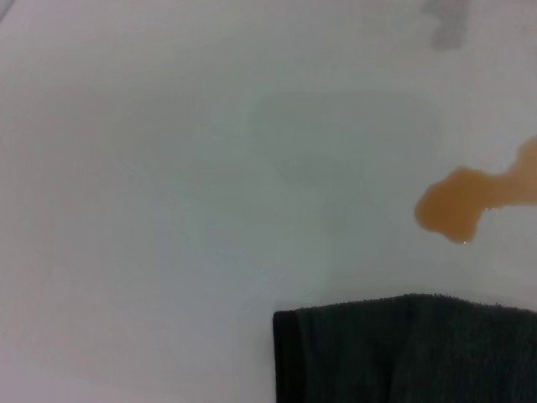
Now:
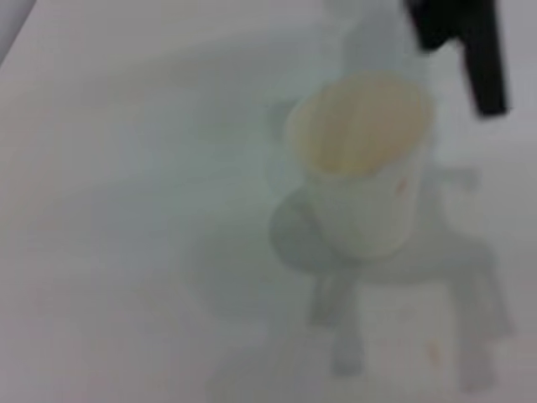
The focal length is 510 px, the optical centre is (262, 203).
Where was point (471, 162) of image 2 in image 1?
out of view
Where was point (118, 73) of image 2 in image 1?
out of view
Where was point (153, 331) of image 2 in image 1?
[284, 15]
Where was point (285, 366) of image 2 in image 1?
[398, 55]
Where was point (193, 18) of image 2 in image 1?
out of view
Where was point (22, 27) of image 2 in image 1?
out of view
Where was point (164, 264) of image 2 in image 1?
out of view
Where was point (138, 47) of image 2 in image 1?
out of view
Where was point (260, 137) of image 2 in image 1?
out of view
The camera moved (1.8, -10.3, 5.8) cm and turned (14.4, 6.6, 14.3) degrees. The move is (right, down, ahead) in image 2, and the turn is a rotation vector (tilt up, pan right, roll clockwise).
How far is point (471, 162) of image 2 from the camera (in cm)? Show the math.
In image 1: out of view, so can't triangulate
Estimated depth ≈ 31.3 cm
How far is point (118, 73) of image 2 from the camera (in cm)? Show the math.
In image 1: out of view, so can't triangulate
Estimated depth ≈ 47.3 cm
